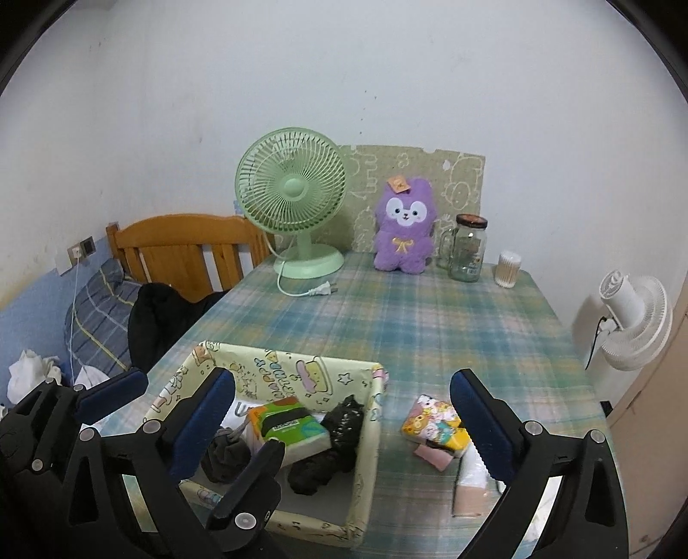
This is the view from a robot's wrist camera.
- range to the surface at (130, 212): 83 cm
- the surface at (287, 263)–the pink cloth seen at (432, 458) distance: 51 cm
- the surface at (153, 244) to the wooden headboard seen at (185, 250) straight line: 20 cm
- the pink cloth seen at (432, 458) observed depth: 23 cm
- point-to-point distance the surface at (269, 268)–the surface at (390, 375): 43 cm
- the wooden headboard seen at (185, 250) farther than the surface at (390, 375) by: 48 cm
